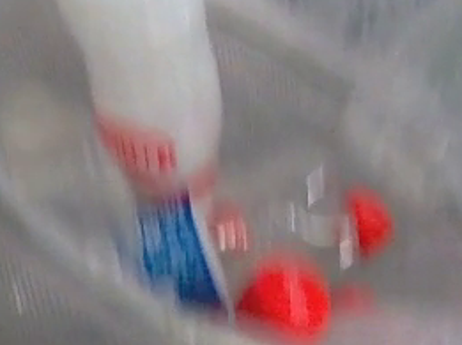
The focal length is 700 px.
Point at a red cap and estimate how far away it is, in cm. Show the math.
Pixel: (284, 298)
Opposite edges: (253, 275), (328, 316)
Size in the image = sqrt((328 - 253)^2 + (316 - 275)^2) = 85 px
Real size: about 2.8 cm
Distance from the camera = focal length * real size / size in the image = 700 * 2.8 / 85 = 23.1 cm
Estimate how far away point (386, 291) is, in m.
0.303
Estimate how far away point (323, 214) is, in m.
0.342
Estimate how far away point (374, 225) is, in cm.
33.1
